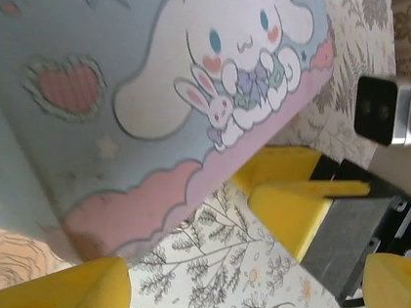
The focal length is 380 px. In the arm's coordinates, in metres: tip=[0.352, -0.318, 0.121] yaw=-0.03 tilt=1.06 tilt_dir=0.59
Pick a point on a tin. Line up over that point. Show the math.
Tin: pixel (169, 45)
Spot straight below the gripper: (37, 231)
Offset right in the picture ≈ -0.002 m
Offset up in the picture ≈ 0.062 m
Picture right, in the arm's axes = (cos(yaw), sin(yaw)) = (cos(-0.03), sin(-0.03)) = (1.000, -0.030)
Picture up, in the arm's axes = (-sin(yaw), cos(yaw)) = (0.030, 1.000)
Move = offset right × picture right + offset up × picture up = -0.002 × (1.000, -0.030) + 0.062 × (0.030, 1.000) = (0.000, 0.062) m
Target = tip + move = (0.352, -0.318) + (0.000, 0.062) = (0.352, -0.256) m
Distance to move = √(0.000² + 0.062²) = 0.062 m
Lined up to begin with (within 0.02 m)? 0.062 ≥ 0.02, so no
